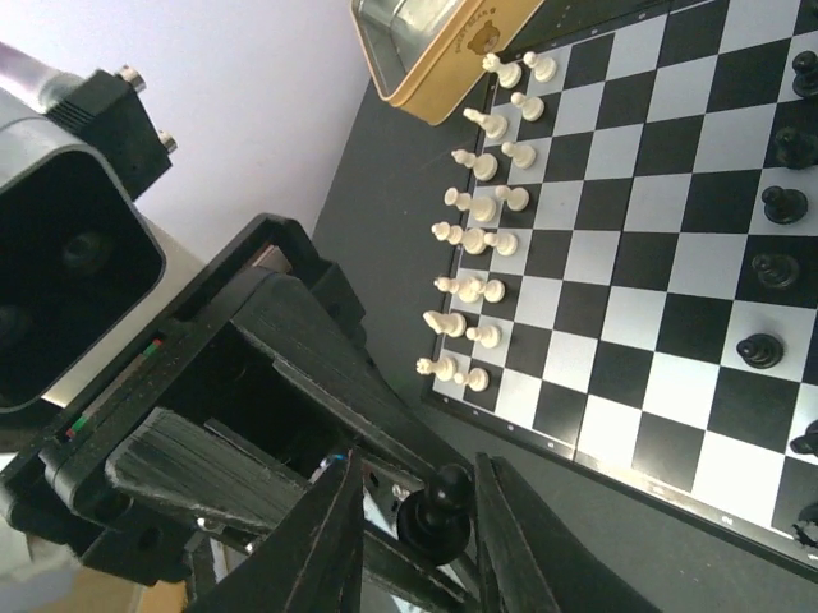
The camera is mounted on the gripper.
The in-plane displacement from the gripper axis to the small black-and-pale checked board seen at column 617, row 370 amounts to 11 centimetres to the right and 8 centimetres down.
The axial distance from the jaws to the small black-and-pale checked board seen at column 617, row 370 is 16 centimetres.
